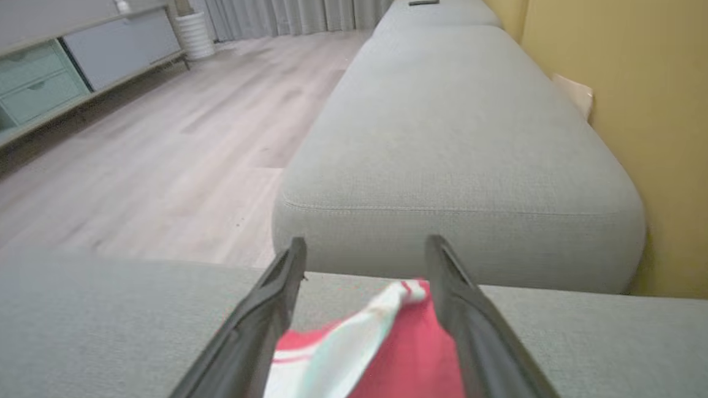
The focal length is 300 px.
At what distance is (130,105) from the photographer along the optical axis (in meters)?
2.110

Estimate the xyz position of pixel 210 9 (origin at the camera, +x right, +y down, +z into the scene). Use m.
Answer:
(-1.550, -2.051, 3.402)

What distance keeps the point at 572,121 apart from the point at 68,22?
292.1cm

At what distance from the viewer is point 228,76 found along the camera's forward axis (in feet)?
7.814

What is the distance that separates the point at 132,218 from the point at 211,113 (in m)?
0.903

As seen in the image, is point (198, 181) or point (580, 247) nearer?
point (580, 247)

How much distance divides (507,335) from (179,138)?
1.781 m

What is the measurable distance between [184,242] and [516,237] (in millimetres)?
912

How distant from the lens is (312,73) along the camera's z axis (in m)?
2.181

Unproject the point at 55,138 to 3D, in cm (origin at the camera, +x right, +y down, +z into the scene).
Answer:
(-180.1, -37.0, 182.6)

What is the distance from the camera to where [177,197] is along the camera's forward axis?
112.9cm

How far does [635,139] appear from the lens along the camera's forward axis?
462mm

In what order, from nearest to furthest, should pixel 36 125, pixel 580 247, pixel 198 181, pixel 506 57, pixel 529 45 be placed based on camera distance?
pixel 580 247, pixel 506 57, pixel 529 45, pixel 198 181, pixel 36 125

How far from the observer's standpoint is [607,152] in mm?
460

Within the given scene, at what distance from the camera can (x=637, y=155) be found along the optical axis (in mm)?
454

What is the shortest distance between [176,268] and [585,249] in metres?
0.519

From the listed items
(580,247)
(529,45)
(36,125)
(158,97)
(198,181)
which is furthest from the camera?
(158,97)

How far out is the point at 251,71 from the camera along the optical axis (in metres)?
2.394

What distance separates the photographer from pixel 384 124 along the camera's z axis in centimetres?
56.0

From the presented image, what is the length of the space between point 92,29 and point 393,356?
8.423 ft

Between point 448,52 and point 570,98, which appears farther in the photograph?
point 448,52

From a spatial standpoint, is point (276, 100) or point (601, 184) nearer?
point (601, 184)

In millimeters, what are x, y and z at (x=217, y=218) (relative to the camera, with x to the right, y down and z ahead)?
(-447, 66, 1001)
